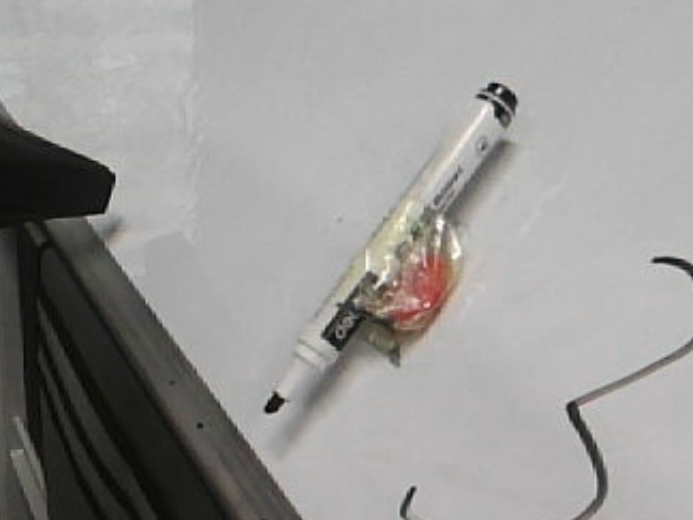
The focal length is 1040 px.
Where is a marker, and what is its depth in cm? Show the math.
Position in the image: (452, 165)
Endpoints: (269, 411), (508, 90)
Size in pixels = sqrt((508 - 269)**2 + (411 - 90)**2) = 400 px
Real size ~ 13.6 cm
Distance from the camera = focal length * real size / size in pixels = 1040 * 13.6 / 400 = 35.4 cm
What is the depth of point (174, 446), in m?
0.399
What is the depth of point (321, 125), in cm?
45.5
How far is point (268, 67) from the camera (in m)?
0.508
